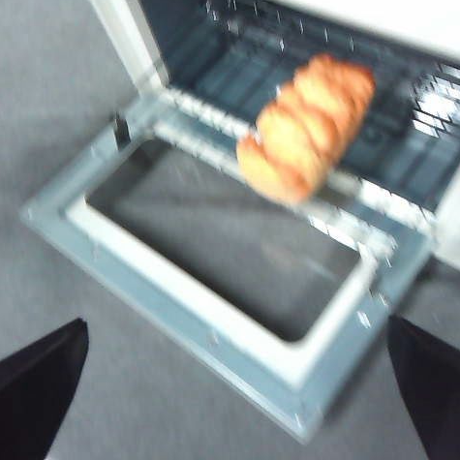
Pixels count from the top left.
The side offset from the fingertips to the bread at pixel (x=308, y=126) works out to 4 centimetres right.
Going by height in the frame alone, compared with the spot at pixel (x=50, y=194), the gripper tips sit lower.
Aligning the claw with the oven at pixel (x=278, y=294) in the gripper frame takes 3 centimetres right and 11 centimetres down.
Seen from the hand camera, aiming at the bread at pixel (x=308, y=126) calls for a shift up.
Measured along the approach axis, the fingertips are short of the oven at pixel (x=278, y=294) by 20 centimetres.
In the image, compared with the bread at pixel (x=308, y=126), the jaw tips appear lower.
